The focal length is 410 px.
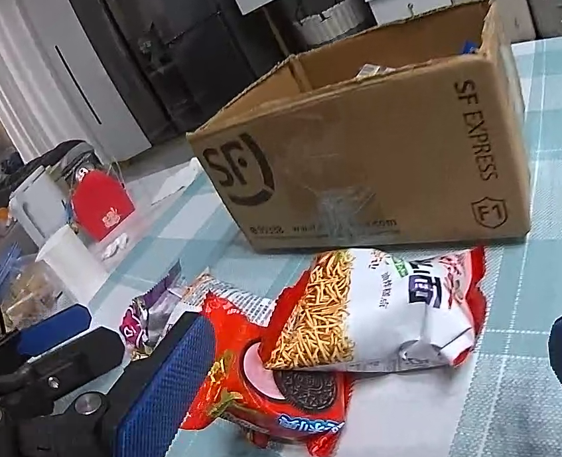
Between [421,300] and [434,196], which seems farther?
[434,196]

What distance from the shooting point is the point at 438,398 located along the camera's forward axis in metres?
0.154

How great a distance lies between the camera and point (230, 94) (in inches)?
88.92

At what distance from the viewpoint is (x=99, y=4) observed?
229.0 centimetres

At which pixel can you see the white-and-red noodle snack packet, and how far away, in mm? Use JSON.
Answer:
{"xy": [384, 309], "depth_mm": 152}

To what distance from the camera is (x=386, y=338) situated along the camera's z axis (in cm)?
15.1

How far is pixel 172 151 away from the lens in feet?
9.323

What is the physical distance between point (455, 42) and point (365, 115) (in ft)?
0.490

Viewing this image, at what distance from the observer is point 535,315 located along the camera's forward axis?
0.155 meters

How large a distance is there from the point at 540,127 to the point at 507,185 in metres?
0.131

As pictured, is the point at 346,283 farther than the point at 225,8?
No

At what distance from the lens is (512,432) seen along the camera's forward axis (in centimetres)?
12.4

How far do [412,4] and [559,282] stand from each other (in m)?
1.653

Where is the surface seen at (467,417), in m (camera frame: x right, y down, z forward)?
(0.071, 0.079, 0.140)

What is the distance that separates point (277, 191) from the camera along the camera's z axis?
254 mm

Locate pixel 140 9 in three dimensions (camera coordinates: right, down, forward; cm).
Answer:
(-93.1, -127.9, 213.2)

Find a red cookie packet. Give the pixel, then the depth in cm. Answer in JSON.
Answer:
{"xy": [271, 402], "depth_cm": 15.0}

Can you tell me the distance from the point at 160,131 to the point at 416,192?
298.4cm

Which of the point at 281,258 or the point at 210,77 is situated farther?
the point at 210,77
